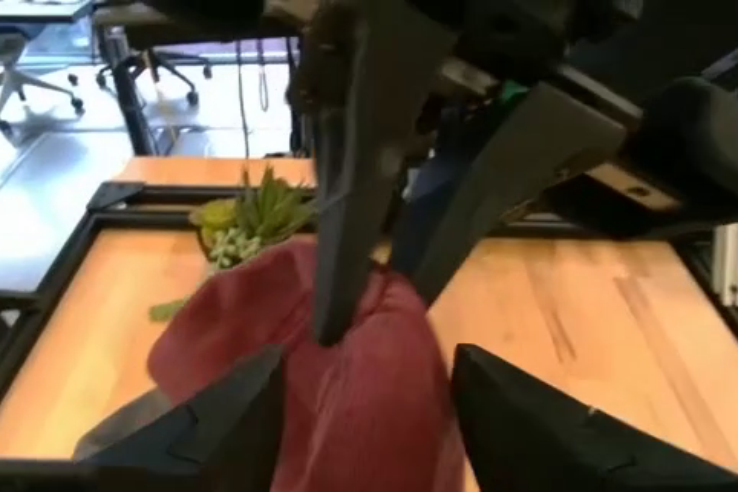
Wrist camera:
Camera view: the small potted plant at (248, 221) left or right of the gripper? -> Easy: left.
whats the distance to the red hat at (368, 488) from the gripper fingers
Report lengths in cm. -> About 2.5 centimeters from the red hat at (368, 488).
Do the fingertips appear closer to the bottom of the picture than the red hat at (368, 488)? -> No.
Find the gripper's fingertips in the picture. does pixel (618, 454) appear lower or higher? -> Pixel (618, 454) is lower in the picture.
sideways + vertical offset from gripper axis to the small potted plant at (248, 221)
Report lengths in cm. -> Go 8.6 centimeters left and 5.9 centimeters down.
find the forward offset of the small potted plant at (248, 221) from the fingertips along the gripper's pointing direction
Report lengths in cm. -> Around 39.6 centimeters forward.
